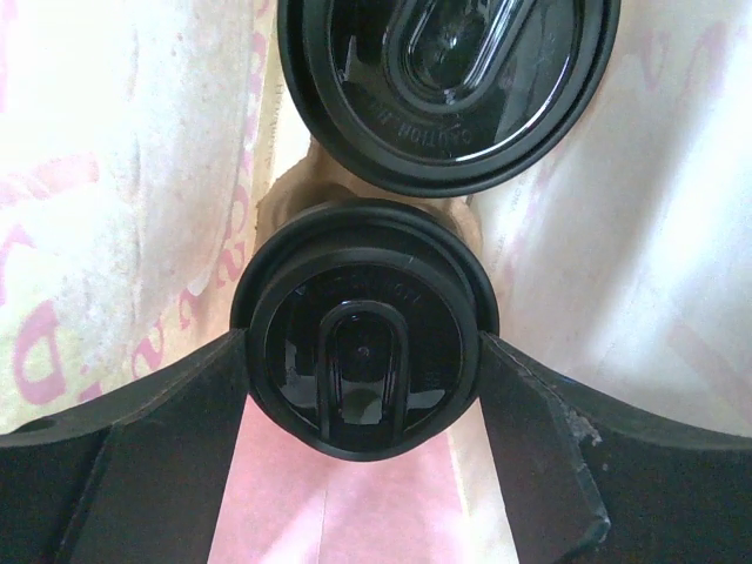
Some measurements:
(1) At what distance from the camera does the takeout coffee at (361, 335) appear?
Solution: Estimated at 14.4 cm.
